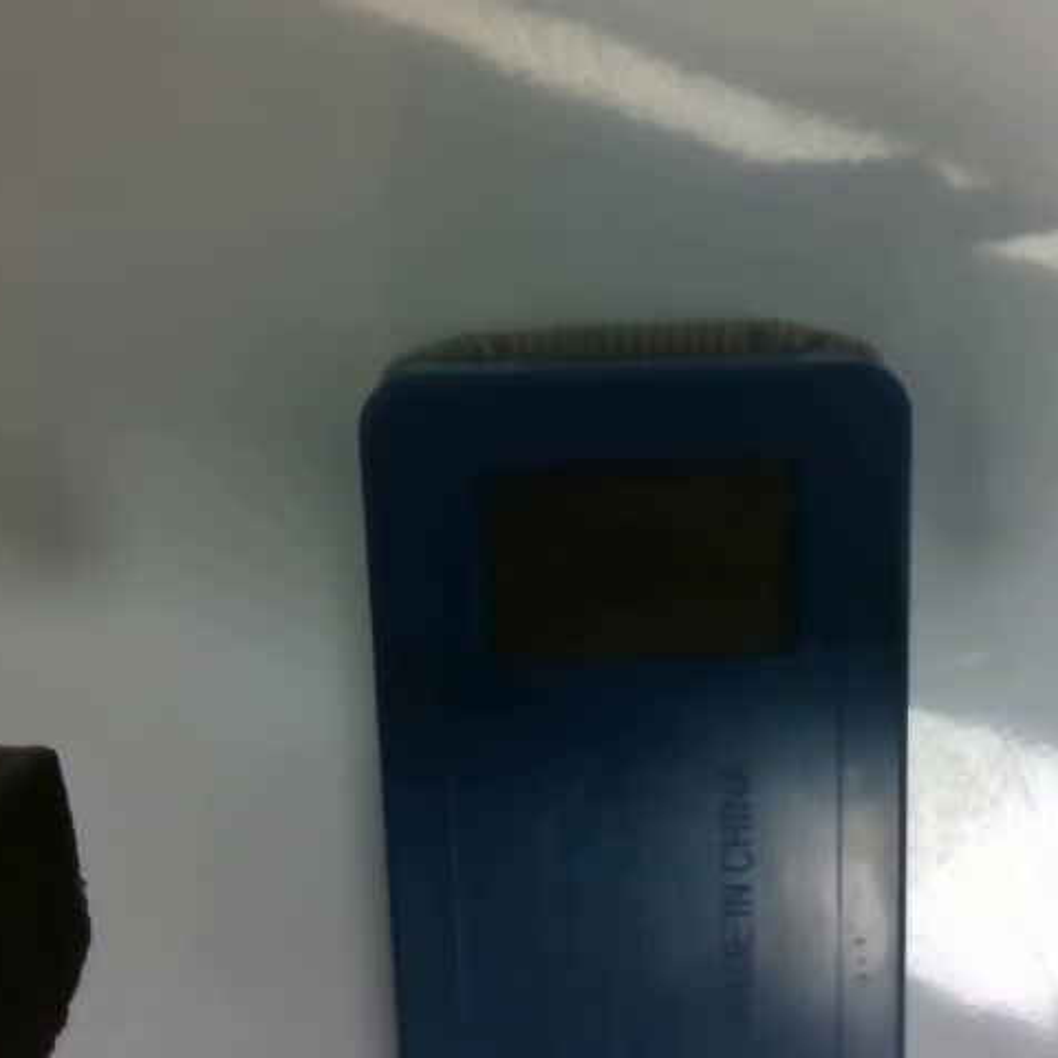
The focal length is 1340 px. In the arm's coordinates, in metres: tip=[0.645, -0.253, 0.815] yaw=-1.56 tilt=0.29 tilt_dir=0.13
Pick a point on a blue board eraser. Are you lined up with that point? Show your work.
Blue board eraser: at (638, 530)
Spot straight below the gripper: (631, 806)
Error right in the image ≈ 0.000 m
Error up in the image ≈ 0.029 m
Image right, in the arm's axes = (cos(yaw), sin(yaw)) = (cos(-1.56), sin(-1.56)) = (0.011, -1.000)
Image up, in the arm's axes = (-sin(yaw), cos(yaw)) = (1.000, 0.011)
Move = error right * image right + error up * image up = 0.000 * (0.011, -1.000) + 0.029 * (1.000, 0.011) = (0.029, 0.000) m
Goal = tip + move = (0.645, -0.253) + (0.029, 0.000) = (0.674, -0.253) m
Distance to move = sqrt(0.029^2 + 0.000^2) = 0.029 m
Lined up (within 0.02 m)? 0.029 >= 0.02, so no
